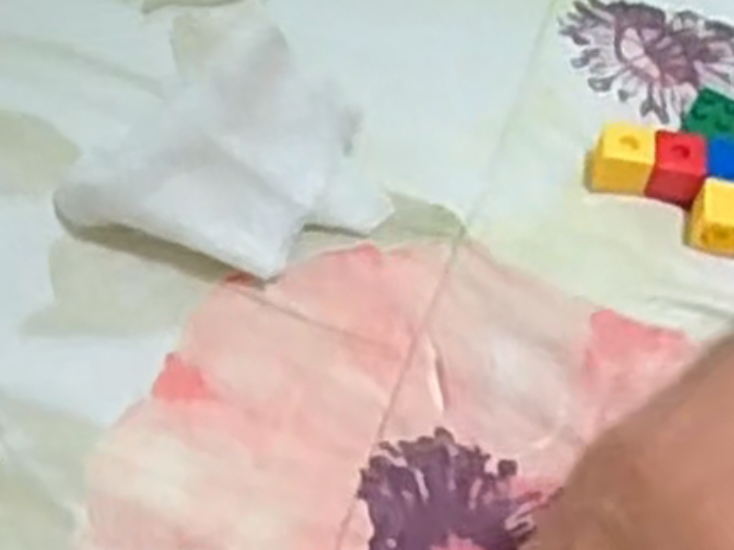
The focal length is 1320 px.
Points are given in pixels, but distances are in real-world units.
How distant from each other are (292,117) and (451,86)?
6.9 cm

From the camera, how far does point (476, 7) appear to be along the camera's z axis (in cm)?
45.8

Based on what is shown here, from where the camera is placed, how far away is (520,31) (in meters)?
0.46

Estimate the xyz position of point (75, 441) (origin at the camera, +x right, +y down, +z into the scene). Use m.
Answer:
(-0.080, 0.045, 0.357)

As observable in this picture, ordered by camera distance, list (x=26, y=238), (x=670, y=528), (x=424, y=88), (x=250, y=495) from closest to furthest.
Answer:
(x=670, y=528) → (x=250, y=495) → (x=26, y=238) → (x=424, y=88)

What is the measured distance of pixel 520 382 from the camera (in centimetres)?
38.1

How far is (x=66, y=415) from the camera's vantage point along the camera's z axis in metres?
0.36

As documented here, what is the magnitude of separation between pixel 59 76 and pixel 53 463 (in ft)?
0.44

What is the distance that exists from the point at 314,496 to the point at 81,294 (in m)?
0.09

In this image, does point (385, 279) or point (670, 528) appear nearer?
point (670, 528)

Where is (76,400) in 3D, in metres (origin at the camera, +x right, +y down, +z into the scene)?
(-0.081, 0.035, 0.364)

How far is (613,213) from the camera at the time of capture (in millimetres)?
417

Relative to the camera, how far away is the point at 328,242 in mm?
399

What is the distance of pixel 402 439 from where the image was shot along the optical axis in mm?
371

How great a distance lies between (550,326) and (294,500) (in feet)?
0.31

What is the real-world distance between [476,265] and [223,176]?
0.08 meters

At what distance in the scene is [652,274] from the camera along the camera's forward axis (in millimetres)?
407

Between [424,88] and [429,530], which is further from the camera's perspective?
[424,88]

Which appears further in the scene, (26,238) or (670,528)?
(26,238)

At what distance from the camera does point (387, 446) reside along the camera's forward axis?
0.37 metres

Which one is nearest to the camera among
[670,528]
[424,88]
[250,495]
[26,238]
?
[670,528]

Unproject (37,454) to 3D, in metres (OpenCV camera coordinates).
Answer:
(-0.089, 0.049, 0.353)

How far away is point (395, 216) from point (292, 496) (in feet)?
0.32
